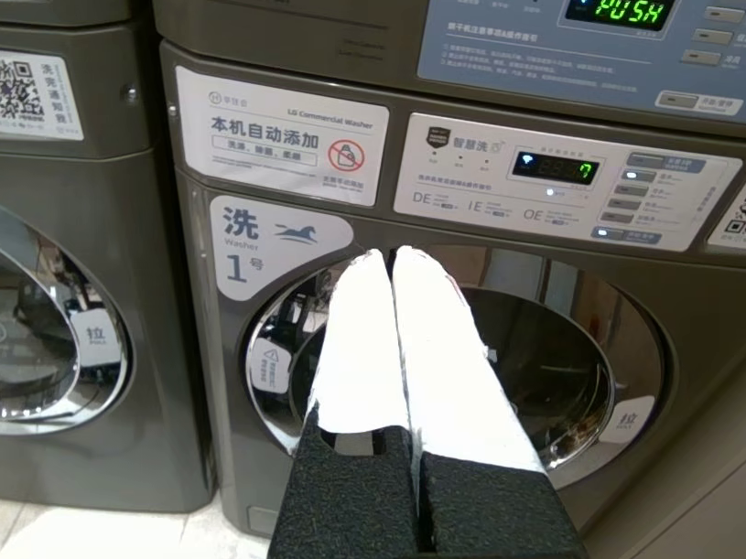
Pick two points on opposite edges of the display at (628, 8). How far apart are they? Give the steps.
Actual span ~ 6.9 cm
Edges: (569, 1), (669, 14)
Span in the image = sqrt((669 - 569)**2 + (14 - 1)**2) = 101 px
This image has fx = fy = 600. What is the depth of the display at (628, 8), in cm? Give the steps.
Depth = focal length * actual span / span in the image = 600 * 6.9 / 101 = 41.0 cm
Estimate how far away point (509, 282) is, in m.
0.613
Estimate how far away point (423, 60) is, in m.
0.453
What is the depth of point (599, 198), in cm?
52.0
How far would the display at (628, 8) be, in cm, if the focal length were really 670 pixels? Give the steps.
Depth = focal length * actual span / span in the image = 670 * 6.9 / 101 = 45.8 cm
